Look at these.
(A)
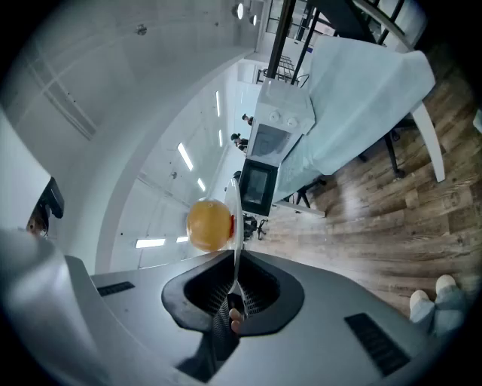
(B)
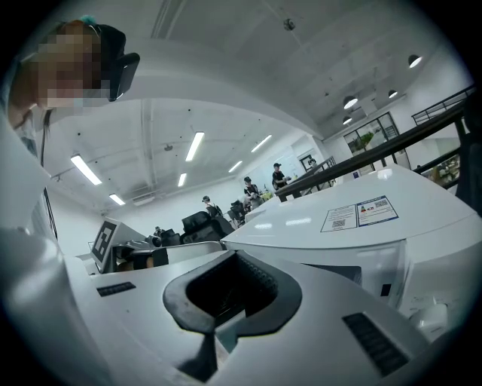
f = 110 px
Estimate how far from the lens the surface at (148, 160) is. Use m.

about 2.67 meters

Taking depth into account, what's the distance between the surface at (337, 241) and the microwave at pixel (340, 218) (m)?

about 0.05 meters

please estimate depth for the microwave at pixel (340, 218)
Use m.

about 0.13 meters

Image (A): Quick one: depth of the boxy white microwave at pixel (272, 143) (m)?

about 0.54 meters

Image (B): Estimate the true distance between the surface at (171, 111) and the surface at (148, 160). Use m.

about 1.64 meters

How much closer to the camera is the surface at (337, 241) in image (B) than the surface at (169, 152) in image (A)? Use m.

2.80 meters

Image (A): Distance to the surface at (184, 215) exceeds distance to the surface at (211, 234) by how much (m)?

about 4.37 meters

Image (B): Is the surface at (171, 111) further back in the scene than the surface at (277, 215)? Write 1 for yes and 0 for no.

1

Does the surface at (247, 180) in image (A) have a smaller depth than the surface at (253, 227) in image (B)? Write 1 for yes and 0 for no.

0

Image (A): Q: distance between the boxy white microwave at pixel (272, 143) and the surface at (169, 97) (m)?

about 1.48 meters

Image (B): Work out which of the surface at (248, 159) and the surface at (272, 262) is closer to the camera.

the surface at (272, 262)

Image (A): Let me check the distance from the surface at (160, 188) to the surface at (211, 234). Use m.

about 3.61 meters

